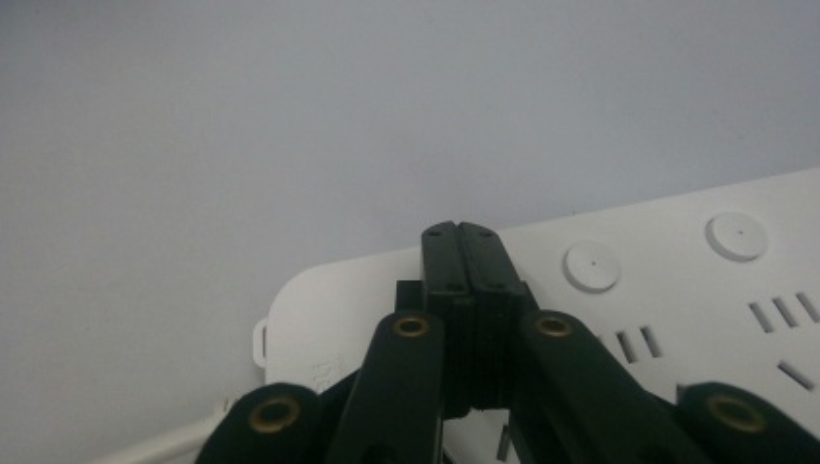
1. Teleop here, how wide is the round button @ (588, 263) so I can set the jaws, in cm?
1.5 cm, roughly.
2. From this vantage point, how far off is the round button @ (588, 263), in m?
That's 0.117 m.
